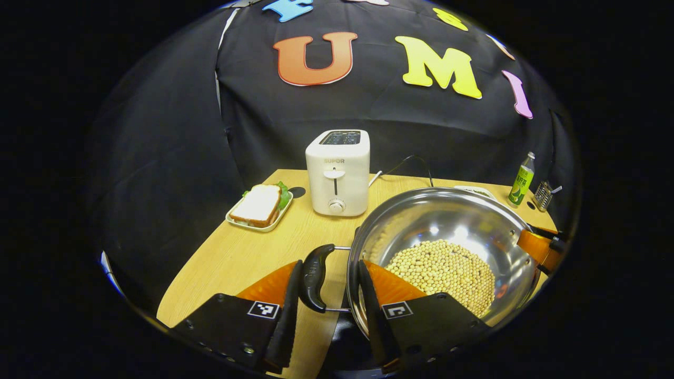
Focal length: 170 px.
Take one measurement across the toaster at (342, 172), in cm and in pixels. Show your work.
Physical size ≈ 10.6 cm
Edge pixels: (308, 172), (369, 172)
Apparent size = 369 - 308 = 61 px
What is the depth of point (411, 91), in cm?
43.5
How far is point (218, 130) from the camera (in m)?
0.49
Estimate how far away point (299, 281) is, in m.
0.11
